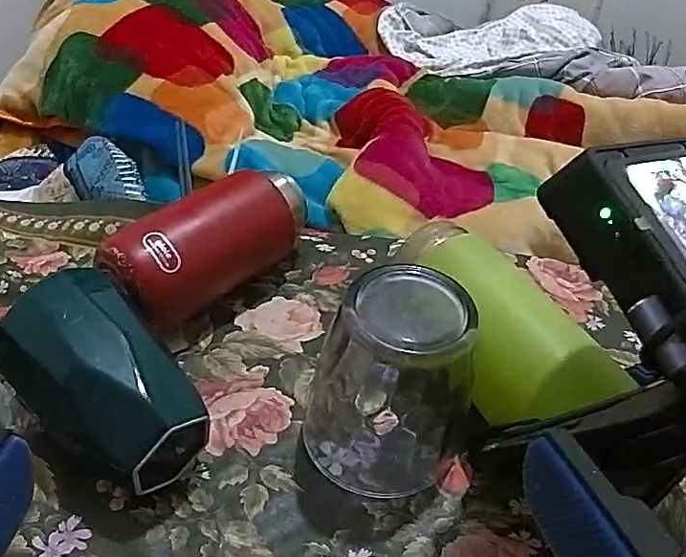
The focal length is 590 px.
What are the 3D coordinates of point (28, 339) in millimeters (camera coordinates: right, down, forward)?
(-129, 26, 217)

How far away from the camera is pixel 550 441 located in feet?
0.348

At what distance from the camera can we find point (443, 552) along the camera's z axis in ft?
0.749

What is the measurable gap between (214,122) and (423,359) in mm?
496

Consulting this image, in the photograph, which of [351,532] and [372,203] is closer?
[351,532]

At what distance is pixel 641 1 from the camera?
5.982ft

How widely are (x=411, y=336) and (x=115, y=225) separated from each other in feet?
1.329

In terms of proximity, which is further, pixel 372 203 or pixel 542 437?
pixel 372 203

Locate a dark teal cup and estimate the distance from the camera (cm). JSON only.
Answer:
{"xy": [100, 375], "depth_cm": 21.2}

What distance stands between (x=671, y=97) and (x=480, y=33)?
40.1 cm

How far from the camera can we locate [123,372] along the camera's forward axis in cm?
21.6

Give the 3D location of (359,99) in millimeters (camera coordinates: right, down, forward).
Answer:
(23, -227, 727)

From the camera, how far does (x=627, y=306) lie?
0.172 m

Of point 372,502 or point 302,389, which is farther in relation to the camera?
point 302,389

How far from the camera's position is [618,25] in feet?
6.204

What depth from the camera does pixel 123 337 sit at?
227 millimetres

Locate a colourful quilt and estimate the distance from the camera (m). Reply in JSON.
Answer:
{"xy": [324, 102], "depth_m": 0.779}

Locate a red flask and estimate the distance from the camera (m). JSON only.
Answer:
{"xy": [206, 251], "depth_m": 0.298}

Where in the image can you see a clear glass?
[387,389]

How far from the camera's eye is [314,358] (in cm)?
31.1

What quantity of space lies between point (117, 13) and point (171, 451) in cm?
68.2
